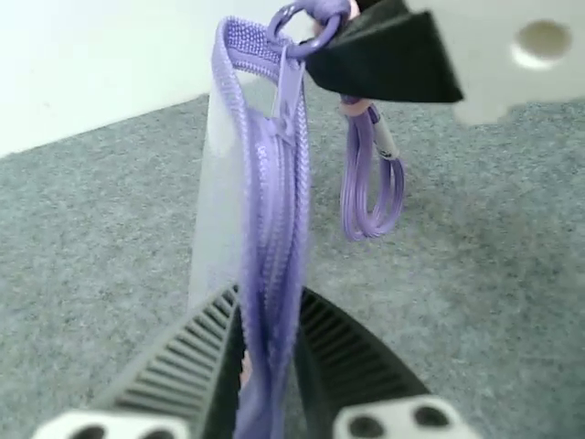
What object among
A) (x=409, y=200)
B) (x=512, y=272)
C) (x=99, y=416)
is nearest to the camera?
(x=99, y=416)

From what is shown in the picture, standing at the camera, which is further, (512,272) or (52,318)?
(512,272)

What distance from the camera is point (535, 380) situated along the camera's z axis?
0.279 meters

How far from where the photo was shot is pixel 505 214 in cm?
37.8

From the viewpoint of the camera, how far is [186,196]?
384 mm

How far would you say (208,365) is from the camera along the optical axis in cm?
9.1

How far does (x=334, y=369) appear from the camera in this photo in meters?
0.093

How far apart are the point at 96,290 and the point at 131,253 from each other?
0.128 ft

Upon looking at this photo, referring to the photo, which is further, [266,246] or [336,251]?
[336,251]

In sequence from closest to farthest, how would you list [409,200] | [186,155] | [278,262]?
[278,262], [409,200], [186,155]

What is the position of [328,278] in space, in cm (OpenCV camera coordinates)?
(3.0, 4.6, 32.7)

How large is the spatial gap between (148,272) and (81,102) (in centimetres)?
21.4

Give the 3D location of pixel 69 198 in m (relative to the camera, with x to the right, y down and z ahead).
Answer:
(-0.202, -0.020, 0.378)

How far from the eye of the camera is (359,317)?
0.306m

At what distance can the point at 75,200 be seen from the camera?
0.376 meters

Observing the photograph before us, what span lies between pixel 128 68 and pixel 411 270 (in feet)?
1.136

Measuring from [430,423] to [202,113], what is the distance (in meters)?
0.444

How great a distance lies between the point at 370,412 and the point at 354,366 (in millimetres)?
17

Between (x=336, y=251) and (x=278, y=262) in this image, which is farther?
(x=336, y=251)

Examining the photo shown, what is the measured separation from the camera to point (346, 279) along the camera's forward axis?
327 millimetres

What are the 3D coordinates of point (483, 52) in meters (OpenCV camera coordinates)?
(0.040, -0.035, 0.085)

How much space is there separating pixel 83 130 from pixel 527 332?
1.490 ft

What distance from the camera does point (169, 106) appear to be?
1.566 ft
